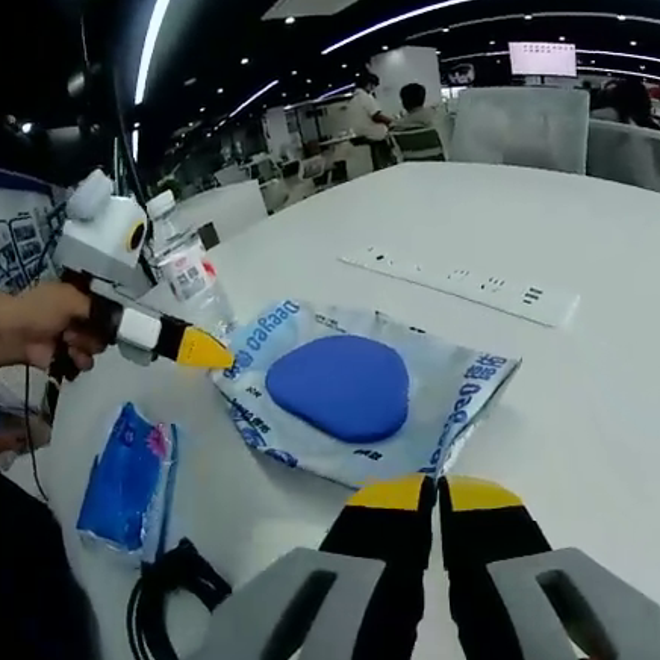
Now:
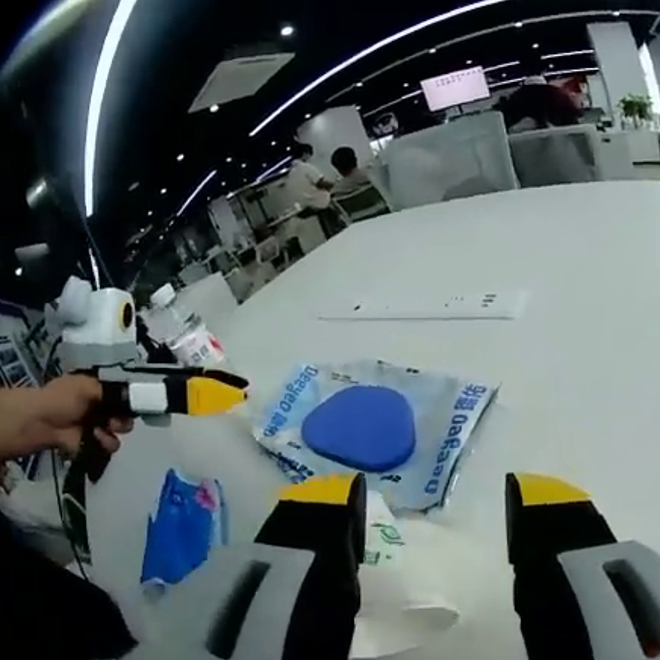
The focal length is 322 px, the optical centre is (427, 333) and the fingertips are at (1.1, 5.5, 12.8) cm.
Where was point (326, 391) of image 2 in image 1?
[306, 334]
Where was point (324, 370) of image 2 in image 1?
[307, 308]
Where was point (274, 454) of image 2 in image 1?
[229, 400]
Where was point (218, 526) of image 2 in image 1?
[165, 477]
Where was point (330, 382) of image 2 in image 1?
[313, 324]
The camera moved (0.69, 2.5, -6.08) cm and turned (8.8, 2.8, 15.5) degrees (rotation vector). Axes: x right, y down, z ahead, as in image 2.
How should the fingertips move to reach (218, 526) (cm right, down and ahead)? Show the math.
Match in image 1: (165, 477)
Lens distortion: too large to triangulate
Depth by eye ≈ 19.6 cm
Right of the camera ≈ -18.1 cm
Down from the camera ≈ 16.7 cm
Offset = (right, down, depth) − fingertips = (-18.1, 16.7, 19.6) − (1.1, 5.5, 12.8) = (-19.2, 11.2, 6.8) cm
Between the fingers? no
